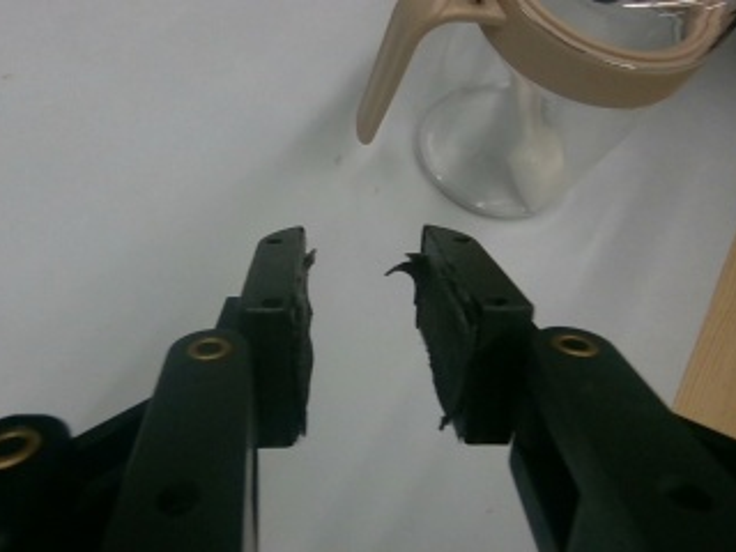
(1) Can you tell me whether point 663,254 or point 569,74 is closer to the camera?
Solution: Point 569,74.
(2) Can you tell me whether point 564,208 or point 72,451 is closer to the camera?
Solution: Point 72,451.
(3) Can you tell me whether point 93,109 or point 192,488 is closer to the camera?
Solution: Point 192,488.
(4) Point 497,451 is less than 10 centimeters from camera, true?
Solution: No.
